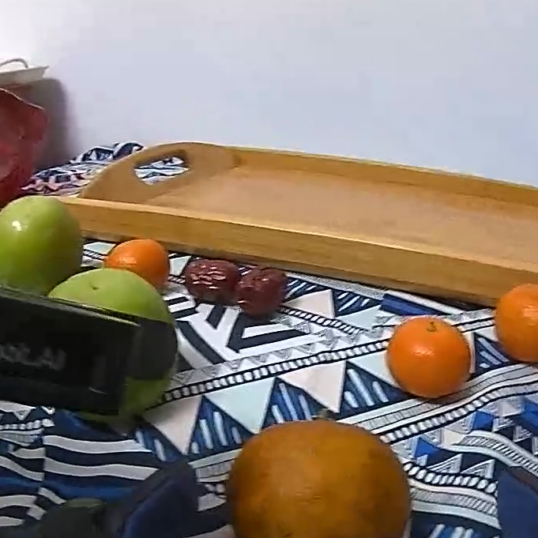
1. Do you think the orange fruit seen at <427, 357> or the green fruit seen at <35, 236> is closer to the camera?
orange fruit
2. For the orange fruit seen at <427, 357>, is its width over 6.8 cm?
no
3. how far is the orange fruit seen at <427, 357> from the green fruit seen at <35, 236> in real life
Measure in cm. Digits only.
20.8
